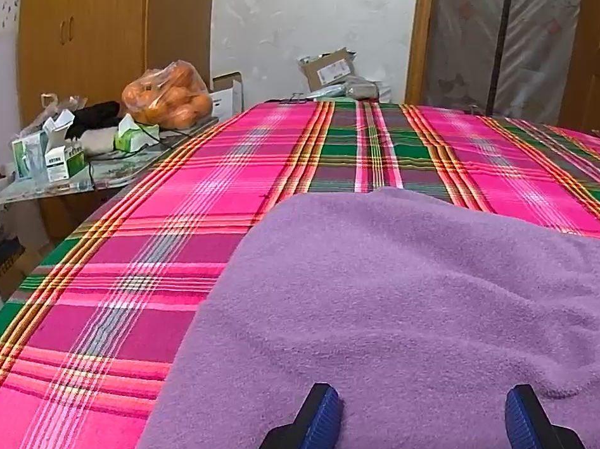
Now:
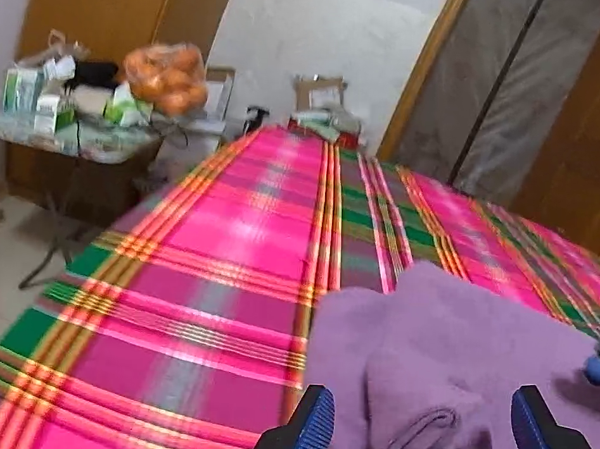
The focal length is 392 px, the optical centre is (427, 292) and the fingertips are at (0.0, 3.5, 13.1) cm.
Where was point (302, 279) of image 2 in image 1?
[259, 211]
